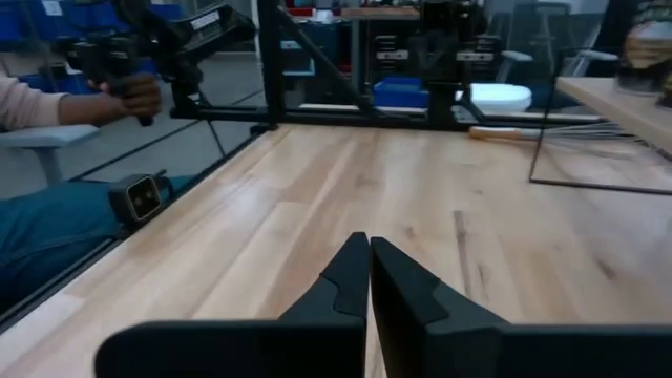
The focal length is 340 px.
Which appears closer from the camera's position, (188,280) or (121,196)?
(188,280)

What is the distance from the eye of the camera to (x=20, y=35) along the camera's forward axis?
2.595 metres

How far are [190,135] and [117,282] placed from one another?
3013 mm

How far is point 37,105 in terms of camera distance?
0.744m

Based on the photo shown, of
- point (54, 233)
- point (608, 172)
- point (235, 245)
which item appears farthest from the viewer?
point (54, 233)

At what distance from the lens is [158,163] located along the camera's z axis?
2.450 metres

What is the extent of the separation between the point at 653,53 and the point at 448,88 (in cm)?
37.3

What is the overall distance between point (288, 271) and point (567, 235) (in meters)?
0.308

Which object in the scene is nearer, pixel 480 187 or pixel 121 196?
pixel 121 196

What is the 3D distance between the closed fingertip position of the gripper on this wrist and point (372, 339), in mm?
181

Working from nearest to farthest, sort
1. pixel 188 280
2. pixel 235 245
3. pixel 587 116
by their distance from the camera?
pixel 188 280 < pixel 235 245 < pixel 587 116

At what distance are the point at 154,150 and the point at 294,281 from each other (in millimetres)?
2836

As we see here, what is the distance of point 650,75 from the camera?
31.7cm

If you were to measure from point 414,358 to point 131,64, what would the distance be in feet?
2.408

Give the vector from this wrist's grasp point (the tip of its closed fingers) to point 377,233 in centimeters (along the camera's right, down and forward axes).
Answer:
(3.5, 2.8, 27.7)

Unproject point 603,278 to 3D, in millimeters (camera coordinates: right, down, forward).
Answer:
(248, 81, 315)

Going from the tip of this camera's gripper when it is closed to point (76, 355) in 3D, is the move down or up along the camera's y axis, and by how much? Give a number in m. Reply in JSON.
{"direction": "down", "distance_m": 0.103}

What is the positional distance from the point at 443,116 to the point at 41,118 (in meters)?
0.878

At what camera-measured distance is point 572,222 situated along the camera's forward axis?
401 millimetres

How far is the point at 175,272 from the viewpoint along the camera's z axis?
1.092ft

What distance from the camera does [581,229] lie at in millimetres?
388

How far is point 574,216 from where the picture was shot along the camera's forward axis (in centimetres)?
41.0

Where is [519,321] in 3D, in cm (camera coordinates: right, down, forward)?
(14.7, 10.5, 27.4)

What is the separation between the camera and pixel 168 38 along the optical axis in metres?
0.709

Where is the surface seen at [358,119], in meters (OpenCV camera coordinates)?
(0.047, -0.160, 0.746)

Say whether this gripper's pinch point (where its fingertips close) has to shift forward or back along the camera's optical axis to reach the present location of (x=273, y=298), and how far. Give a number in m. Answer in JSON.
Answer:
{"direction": "forward", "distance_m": 0.192}

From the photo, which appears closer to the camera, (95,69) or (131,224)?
(131,224)
